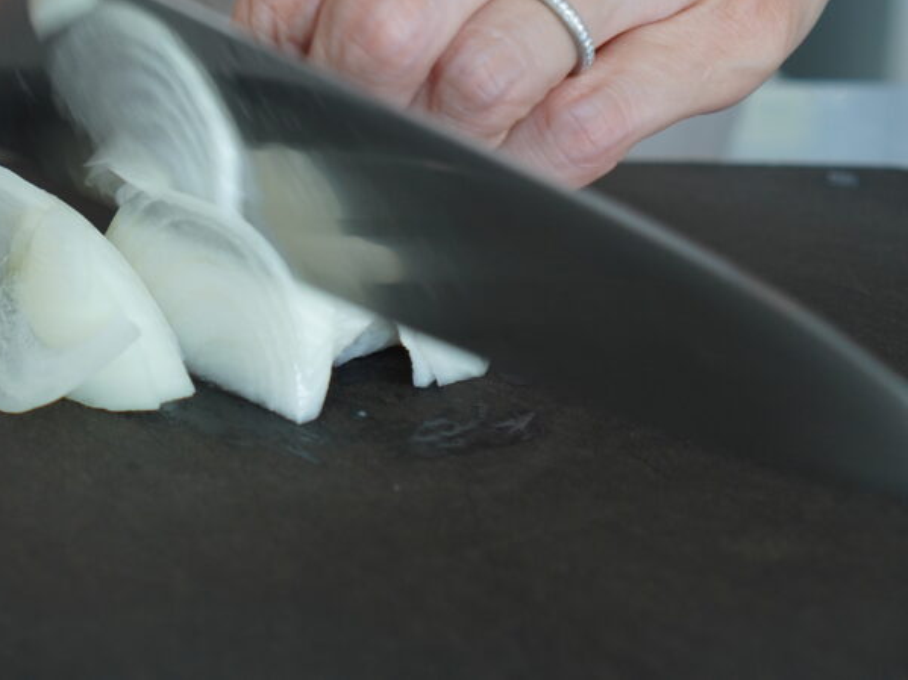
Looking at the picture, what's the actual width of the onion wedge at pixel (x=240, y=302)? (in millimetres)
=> The onion wedge at pixel (x=240, y=302) has a width of 29mm.
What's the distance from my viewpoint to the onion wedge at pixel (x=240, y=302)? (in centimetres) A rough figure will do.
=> The distance between the lens and the onion wedge at pixel (x=240, y=302) is 49cm.
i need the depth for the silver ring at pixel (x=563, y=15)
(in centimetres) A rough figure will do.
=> The estimated depth of the silver ring at pixel (x=563, y=15) from the camera is 48cm.
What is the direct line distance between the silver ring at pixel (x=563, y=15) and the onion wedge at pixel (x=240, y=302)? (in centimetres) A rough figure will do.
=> A straight line from the silver ring at pixel (x=563, y=15) to the onion wedge at pixel (x=240, y=302) would be 9cm long.
